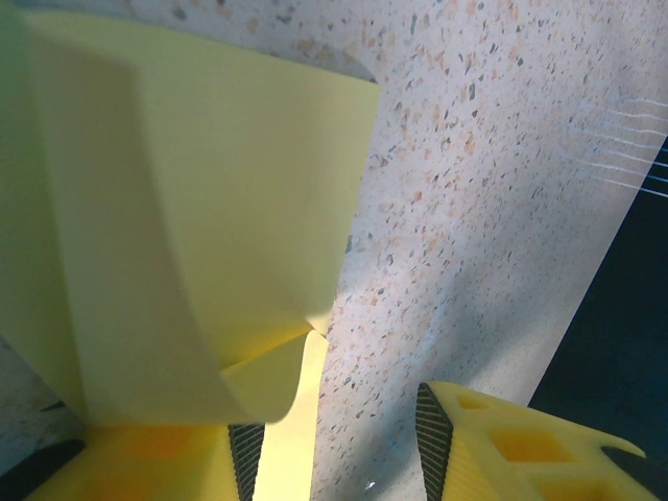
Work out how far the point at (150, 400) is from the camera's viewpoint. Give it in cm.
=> approx. 7.1 cm
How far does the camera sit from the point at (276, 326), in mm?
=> approx. 91 mm
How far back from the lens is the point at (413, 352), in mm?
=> approx. 162 mm
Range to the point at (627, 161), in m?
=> approx. 0.343 m
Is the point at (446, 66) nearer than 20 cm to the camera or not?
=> yes
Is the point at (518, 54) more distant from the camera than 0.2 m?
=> no
